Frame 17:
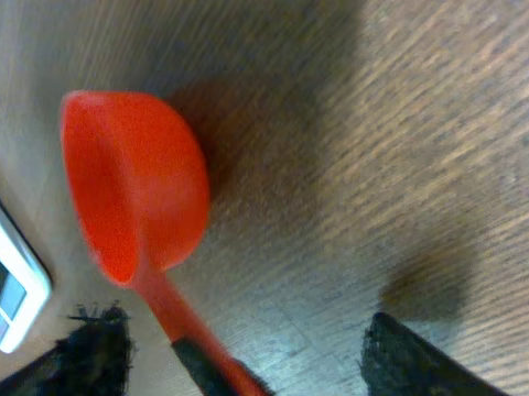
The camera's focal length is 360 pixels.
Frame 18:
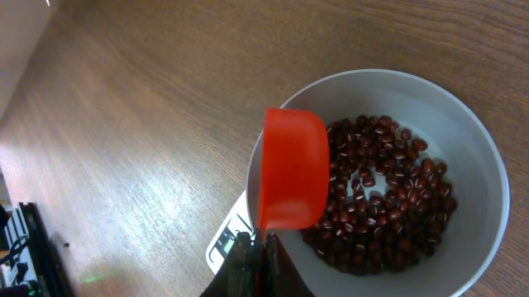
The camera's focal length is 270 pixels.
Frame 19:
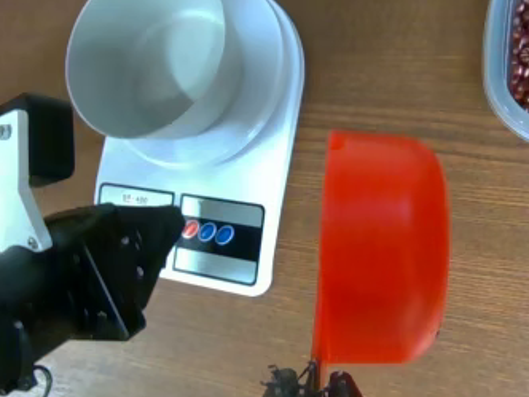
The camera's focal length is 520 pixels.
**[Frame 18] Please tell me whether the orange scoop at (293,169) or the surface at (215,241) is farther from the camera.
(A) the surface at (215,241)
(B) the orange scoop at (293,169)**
(A) the surface at (215,241)

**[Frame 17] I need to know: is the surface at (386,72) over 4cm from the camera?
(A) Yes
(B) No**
(A) Yes

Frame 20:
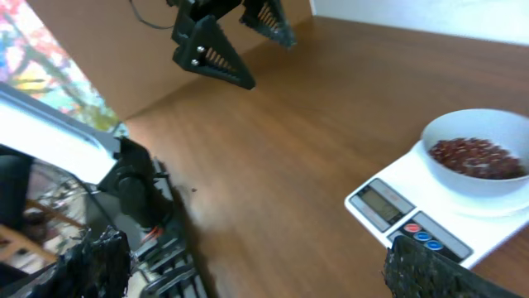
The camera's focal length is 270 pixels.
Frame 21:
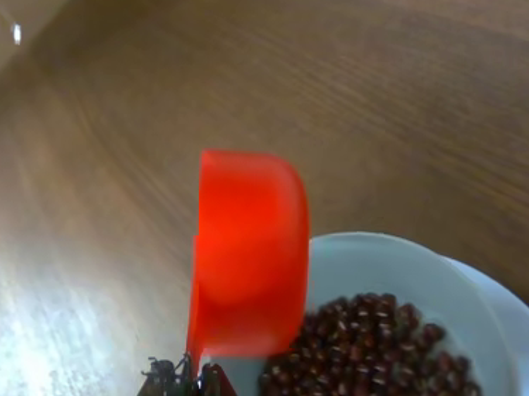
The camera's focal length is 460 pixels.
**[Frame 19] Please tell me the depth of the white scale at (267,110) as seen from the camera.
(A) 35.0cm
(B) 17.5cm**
(A) 35.0cm

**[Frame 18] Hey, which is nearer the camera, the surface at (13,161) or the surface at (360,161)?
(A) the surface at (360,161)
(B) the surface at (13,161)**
(A) the surface at (360,161)

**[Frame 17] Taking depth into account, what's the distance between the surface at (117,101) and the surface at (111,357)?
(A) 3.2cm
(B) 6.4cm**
(B) 6.4cm

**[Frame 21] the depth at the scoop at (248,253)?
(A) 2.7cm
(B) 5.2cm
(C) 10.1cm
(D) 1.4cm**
(C) 10.1cm

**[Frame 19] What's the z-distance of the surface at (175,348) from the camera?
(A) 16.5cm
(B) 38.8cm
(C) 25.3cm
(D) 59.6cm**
(B) 38.8cm

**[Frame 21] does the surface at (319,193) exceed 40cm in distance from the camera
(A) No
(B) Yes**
(A) No

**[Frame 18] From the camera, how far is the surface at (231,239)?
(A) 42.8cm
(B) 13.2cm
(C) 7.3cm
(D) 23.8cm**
(D) 23.8cm

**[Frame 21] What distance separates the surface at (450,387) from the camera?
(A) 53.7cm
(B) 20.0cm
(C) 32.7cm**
(B) 20.0cm

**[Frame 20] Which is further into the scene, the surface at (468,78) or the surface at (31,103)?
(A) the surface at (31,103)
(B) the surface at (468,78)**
(B) the surface at (468,78)

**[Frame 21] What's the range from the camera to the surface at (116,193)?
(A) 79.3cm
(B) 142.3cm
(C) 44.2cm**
(C) 44.2cm

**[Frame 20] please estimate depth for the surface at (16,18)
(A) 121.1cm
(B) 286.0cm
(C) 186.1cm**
(C) 186.1cm

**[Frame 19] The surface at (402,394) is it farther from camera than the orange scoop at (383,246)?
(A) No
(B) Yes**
(B) Yes

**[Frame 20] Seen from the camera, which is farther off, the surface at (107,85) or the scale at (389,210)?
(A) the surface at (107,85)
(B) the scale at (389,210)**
(A) the surface at (107,85)

